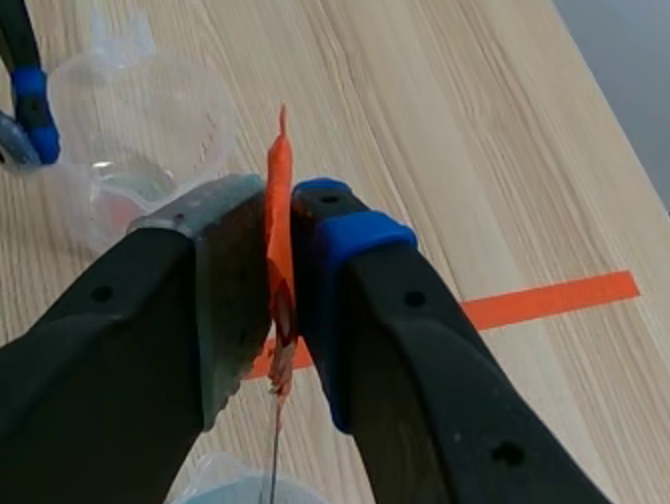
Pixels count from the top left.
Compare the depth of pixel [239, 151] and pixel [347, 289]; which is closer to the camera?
pixel [347, 289]
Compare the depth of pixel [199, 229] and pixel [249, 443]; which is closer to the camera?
pixel [199, 229]
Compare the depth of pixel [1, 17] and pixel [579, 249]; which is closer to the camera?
pixel [1, 17]
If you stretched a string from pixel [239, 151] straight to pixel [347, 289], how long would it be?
approx. 0.406 m
